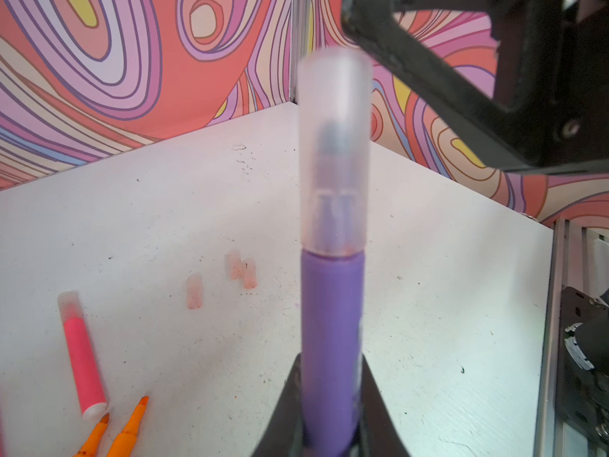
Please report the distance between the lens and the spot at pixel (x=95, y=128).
about 19.5 inches
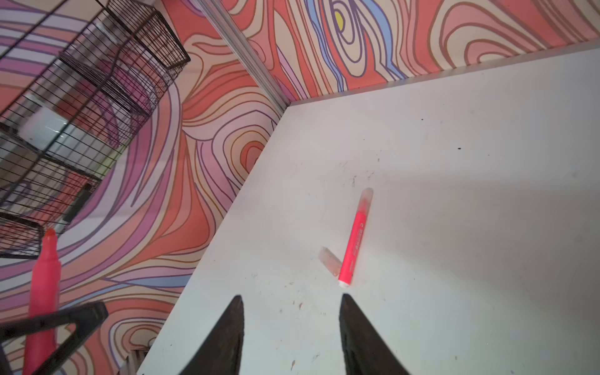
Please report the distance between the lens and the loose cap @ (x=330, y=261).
about 11.8 inches
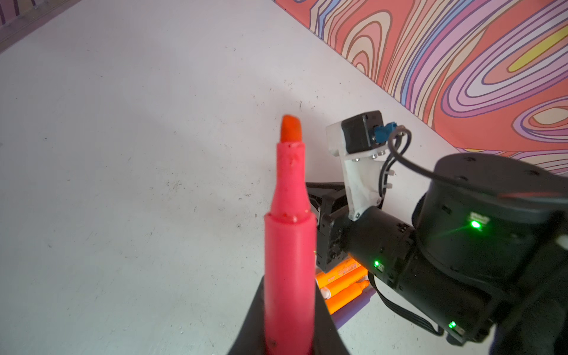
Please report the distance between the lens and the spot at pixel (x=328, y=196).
about 8.4 inches
